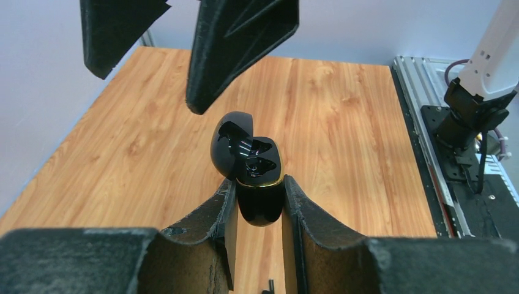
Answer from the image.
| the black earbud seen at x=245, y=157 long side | 0.057 m |
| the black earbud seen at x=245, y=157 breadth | 0.025 m |
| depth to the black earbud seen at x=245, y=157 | 0.117 m |
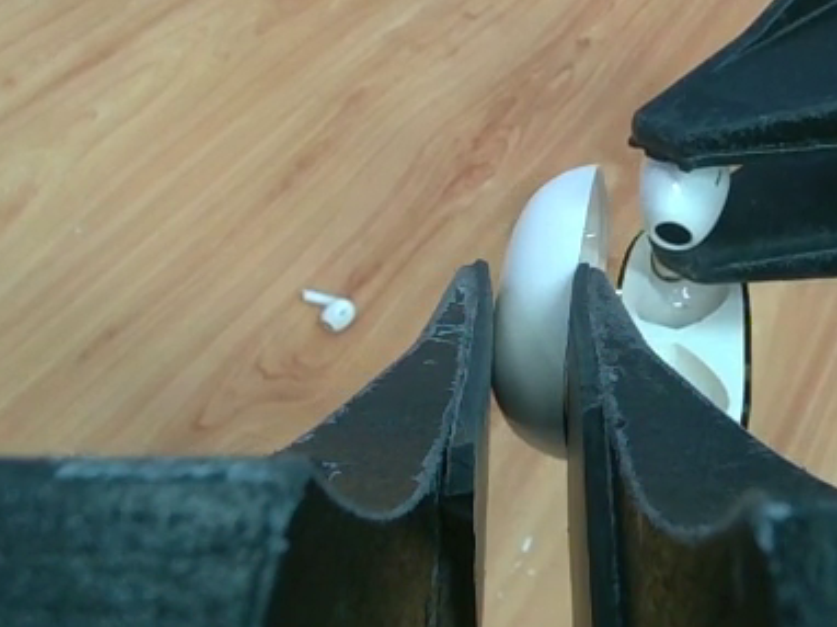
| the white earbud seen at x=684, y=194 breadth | 0.013 m |
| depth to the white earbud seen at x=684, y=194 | 0.148 m |
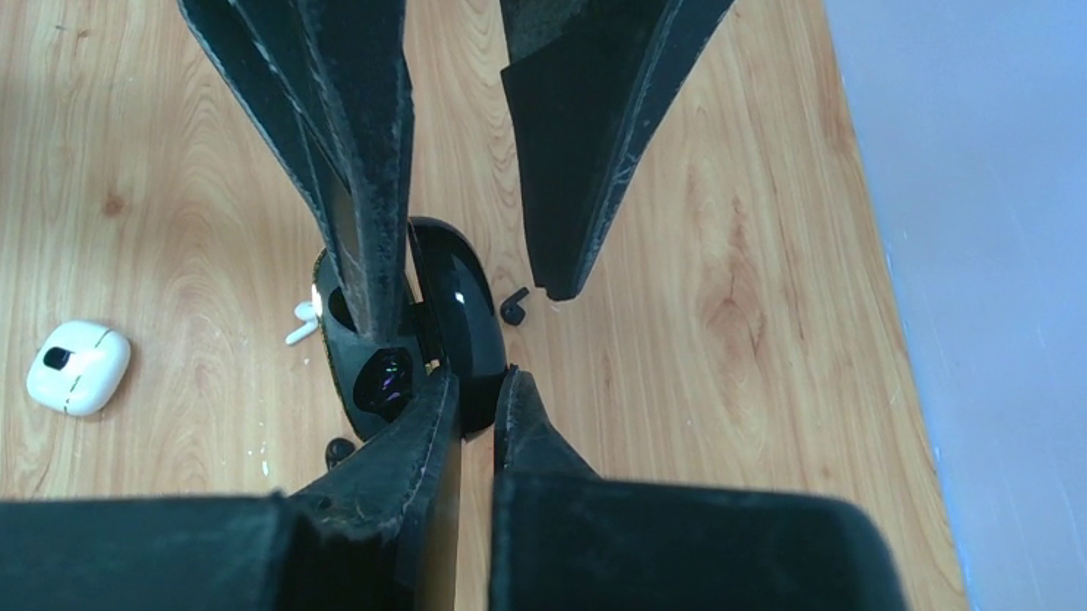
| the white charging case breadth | 0.046 m |
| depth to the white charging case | 0.357 m |
